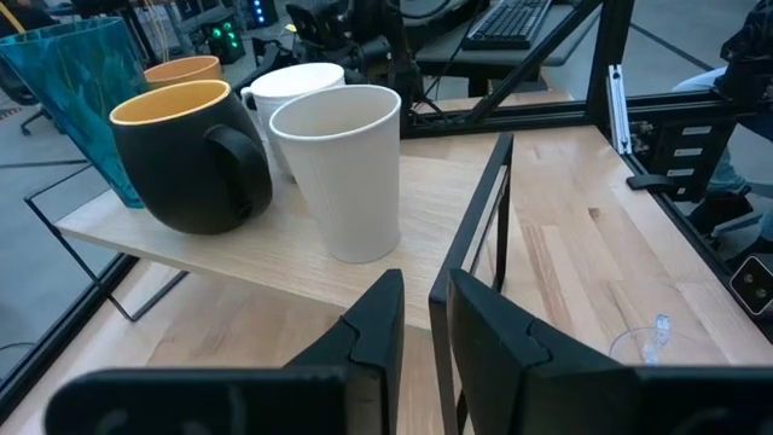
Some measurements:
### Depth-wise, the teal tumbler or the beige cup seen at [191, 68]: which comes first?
the teal tumbler

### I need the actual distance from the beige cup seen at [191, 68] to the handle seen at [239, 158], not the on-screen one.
approx 8.7 inches

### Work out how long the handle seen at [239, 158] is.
I'd say 2.6 inches.

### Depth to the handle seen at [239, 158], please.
That's 10.4 inches.

